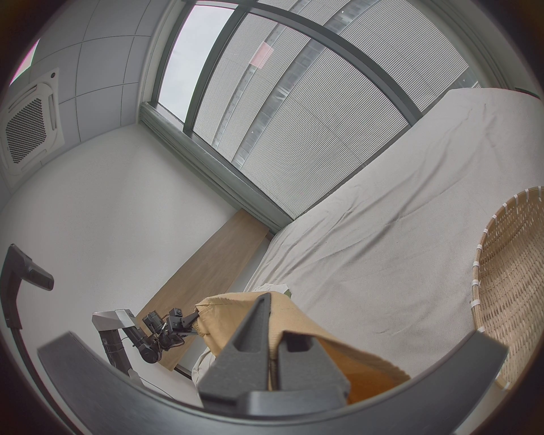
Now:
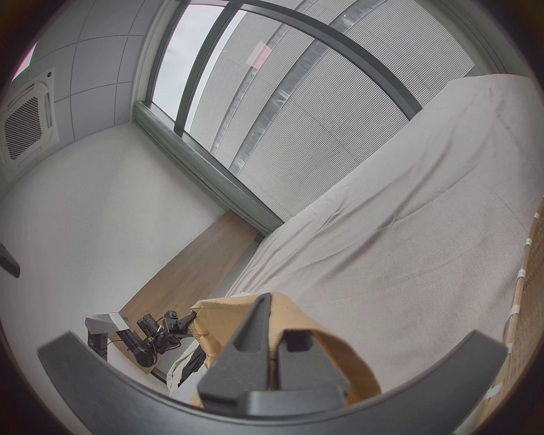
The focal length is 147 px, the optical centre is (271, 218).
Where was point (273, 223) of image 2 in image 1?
[283, 219]
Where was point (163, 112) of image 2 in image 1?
[171, 113]
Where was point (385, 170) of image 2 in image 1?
[390, 175]
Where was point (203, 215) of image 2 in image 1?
[216, 214]
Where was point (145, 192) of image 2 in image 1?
[158, 193]
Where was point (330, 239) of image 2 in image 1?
[347, 233]
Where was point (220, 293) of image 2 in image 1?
[238, 287]
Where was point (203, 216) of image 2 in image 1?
[217, 215]
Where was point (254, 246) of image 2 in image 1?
[266, 243]
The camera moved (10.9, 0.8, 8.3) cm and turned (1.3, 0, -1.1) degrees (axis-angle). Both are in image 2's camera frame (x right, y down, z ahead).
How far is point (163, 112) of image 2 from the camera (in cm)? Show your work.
Same point in image 1: (171, 113)
Lens distortion: too large to triangulate
Estimated depth ≈ 137.3 cm
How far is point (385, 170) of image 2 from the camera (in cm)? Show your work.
Same point in image 1: (390, 175)
Lens distortion: too large to triangulate
Estimated depth ≈ 46.4 cm
